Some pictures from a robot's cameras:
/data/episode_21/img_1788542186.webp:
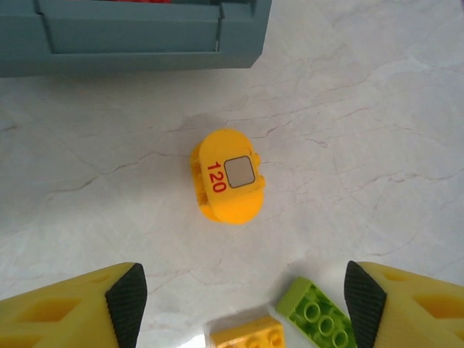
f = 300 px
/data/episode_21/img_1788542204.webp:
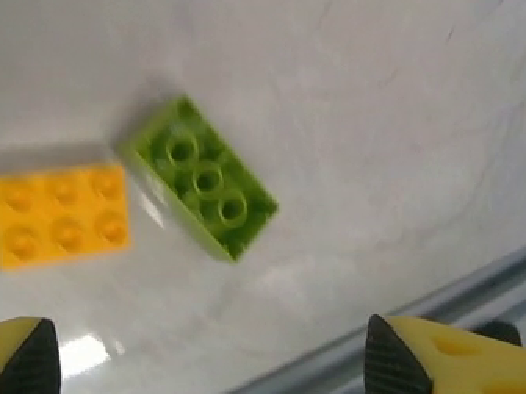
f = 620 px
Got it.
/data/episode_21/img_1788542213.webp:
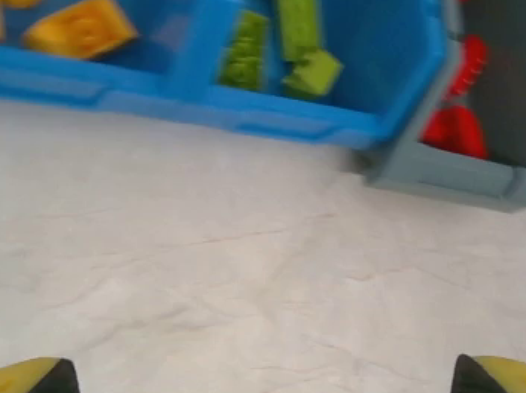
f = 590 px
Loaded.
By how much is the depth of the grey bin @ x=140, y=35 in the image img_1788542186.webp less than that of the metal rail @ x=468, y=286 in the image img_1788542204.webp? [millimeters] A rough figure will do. 176
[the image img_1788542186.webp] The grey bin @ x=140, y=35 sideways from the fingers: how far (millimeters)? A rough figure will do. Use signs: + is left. 57
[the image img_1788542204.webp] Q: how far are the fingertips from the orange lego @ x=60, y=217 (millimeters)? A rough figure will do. 132
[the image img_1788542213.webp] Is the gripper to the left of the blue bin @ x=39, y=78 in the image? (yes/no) No.
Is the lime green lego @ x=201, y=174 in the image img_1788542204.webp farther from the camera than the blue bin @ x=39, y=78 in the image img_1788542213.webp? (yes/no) No.
